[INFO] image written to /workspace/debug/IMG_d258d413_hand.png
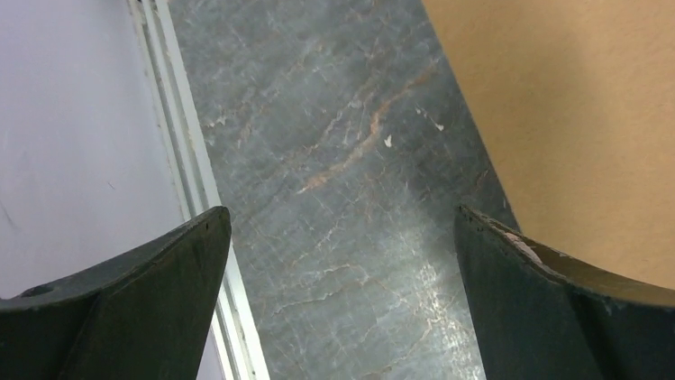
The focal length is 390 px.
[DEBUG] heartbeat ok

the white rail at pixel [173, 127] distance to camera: 44 cm
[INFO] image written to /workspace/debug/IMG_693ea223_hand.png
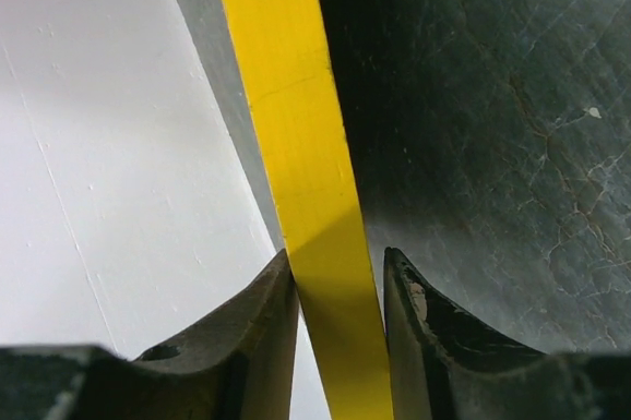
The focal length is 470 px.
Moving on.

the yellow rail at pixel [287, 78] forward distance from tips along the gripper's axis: 1 cm
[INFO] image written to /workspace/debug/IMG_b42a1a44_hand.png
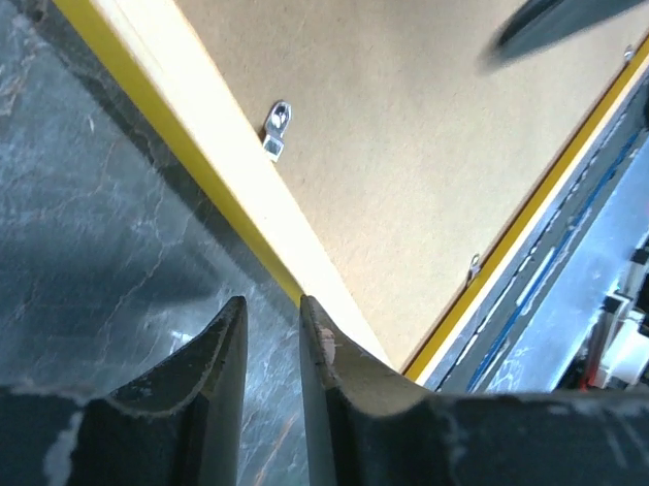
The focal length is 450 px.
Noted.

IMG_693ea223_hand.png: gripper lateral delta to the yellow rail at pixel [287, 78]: left by 1 cm
